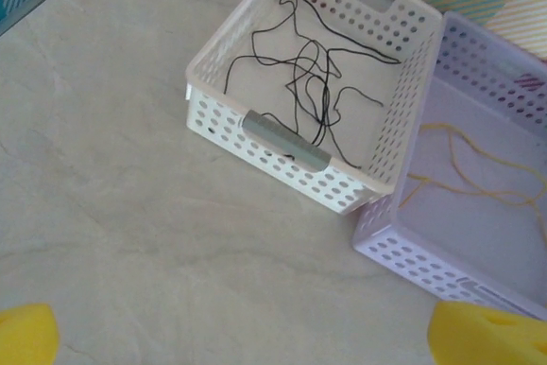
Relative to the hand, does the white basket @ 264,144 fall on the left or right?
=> My answer: right.
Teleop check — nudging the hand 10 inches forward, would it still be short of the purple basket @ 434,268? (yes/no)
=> No
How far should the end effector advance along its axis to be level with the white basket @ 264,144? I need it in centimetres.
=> 24.9 centimetres ahead.
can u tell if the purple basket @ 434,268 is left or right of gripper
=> Confirmed: right.
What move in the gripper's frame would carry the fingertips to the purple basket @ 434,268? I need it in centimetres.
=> Shift 17.0 centimetres to the right, 13.6 centimetres down and 18.9 centimetres forward.
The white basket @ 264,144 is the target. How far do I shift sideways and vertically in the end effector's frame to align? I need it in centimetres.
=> To line the gripper up with the white basket @ 264,144 in its own frame, it should move 2.2 centimetres to the right and 4.4 centimetres down.
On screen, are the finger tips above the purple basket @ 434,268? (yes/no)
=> No.
